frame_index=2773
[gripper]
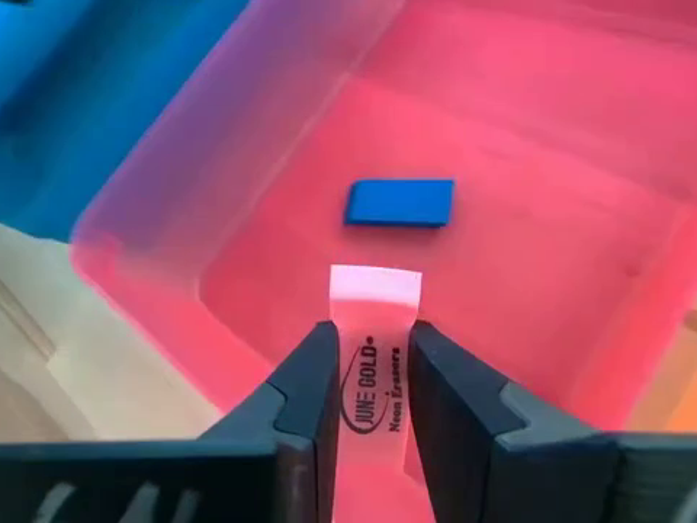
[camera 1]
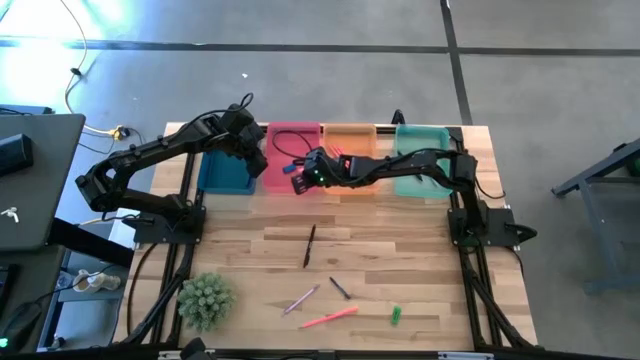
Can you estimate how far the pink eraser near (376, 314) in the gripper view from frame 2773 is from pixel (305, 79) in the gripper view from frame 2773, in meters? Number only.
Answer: 0.200
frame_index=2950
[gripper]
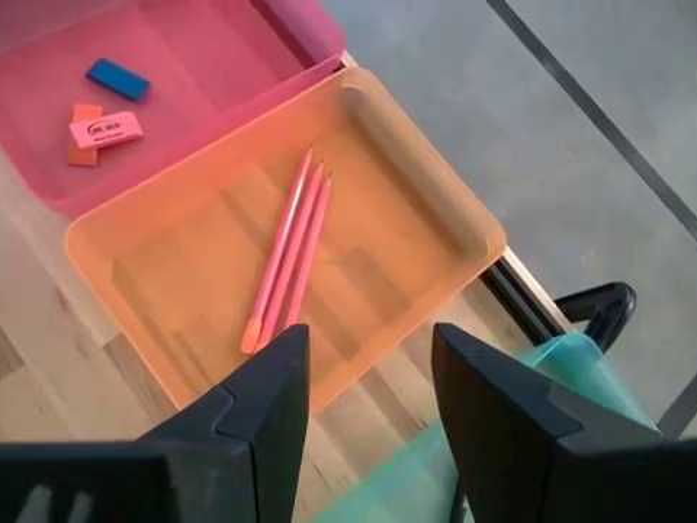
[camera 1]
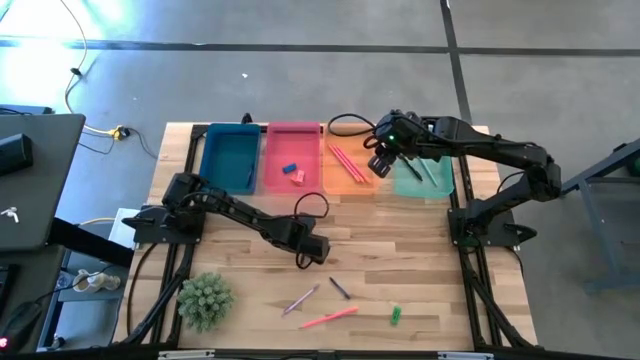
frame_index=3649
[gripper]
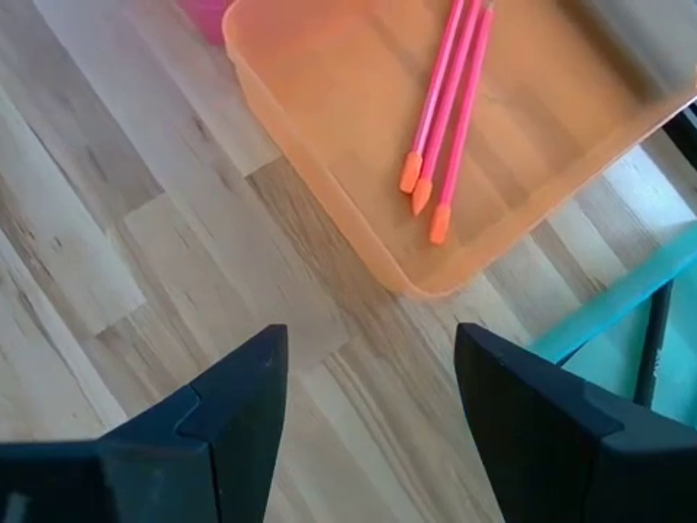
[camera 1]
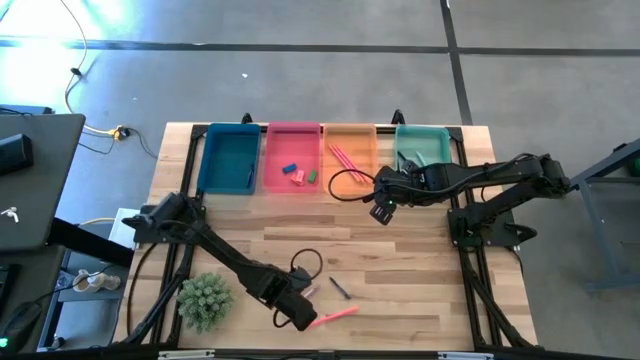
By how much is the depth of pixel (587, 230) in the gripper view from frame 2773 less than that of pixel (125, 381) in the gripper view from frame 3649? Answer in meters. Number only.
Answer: 0.070
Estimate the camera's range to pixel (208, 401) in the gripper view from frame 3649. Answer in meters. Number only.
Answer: 0.067
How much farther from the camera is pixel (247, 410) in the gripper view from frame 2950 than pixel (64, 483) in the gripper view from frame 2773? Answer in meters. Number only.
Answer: 0.030
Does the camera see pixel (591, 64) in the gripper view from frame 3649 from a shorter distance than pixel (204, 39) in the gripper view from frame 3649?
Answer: no
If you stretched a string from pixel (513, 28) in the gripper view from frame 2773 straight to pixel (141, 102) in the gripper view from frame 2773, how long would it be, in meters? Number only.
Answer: 0.185
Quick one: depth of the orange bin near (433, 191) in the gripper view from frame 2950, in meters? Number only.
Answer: 0.394
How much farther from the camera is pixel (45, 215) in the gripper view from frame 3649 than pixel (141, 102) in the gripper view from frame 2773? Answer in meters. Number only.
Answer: 0.053
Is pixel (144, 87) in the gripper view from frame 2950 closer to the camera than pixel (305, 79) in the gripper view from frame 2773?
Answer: no
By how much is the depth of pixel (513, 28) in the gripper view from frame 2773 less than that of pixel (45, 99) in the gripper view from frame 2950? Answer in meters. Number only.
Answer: 0.132
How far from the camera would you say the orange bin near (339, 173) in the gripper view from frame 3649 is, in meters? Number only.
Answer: 0.306
